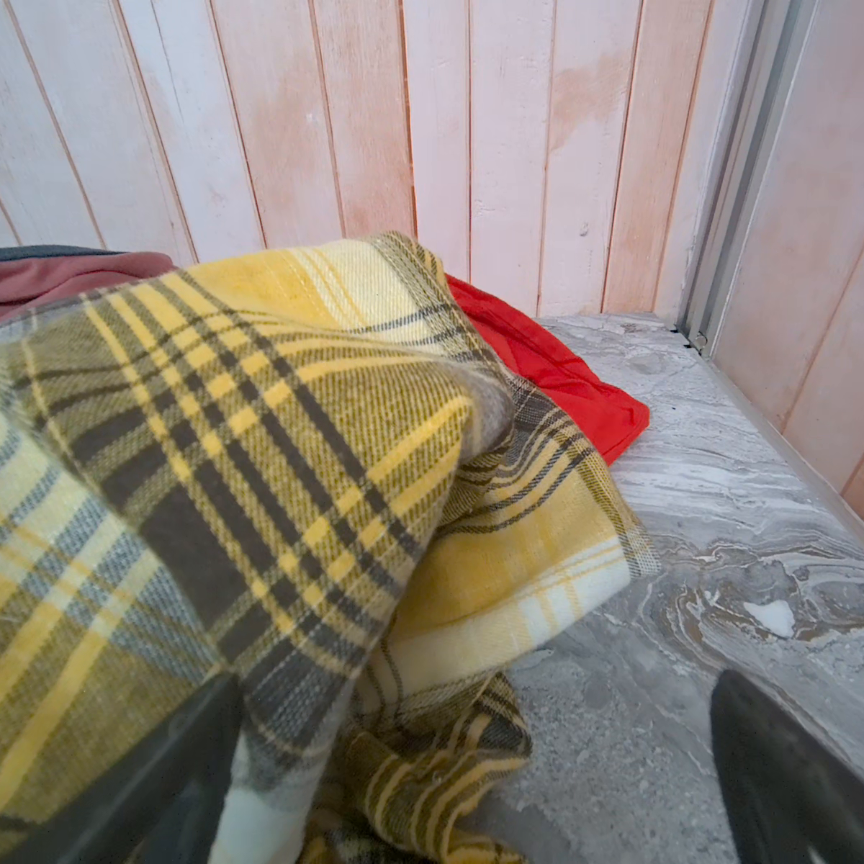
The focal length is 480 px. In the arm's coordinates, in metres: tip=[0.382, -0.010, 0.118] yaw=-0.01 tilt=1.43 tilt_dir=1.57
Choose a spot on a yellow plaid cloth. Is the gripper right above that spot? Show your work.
Yellow plaid cloth: pixel (240, 466)
Going straight down, the gripper lands at: (480, 852)
Offset right in the picture ~ -0.043 m
Offset up in the picture ~ 0.023 m
Picture right, in the arm's axes = (cos(yaw), sin(yaw)) = (cos(-0.01), sin(-0.01)) = (1.000, -0.010)
Picture up, in the arm's axes = (-sin(yaw), cos(yaw)) = (0.010, 1.000)
Move = offset right * picture right + offset up * picture up = -0.043 * (1.000, -0.010) + 0.023 * (0.010, 1.000) = (-0.043, 0.023) m
New position = tip + move = (0.382, -0.010) + (-0.043, 0.023) = (0.339, 0.013) m
Length of the move = sqrt((-0.043)**2 + 0.023**2) = 0.049 m
Lined up (within 0.02 m)? 0.049 >= 0.02, so no
